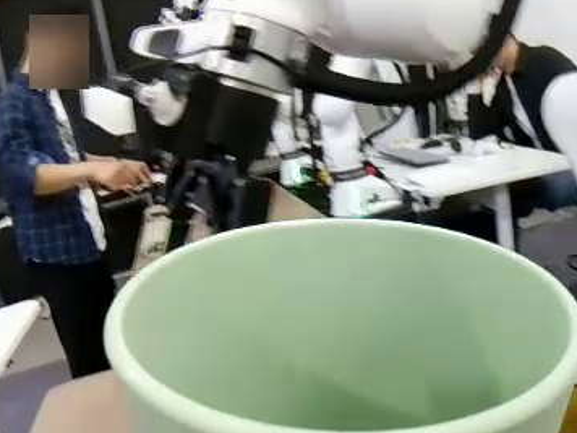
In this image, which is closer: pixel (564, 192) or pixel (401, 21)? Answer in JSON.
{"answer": "pixel (401, 21)"}
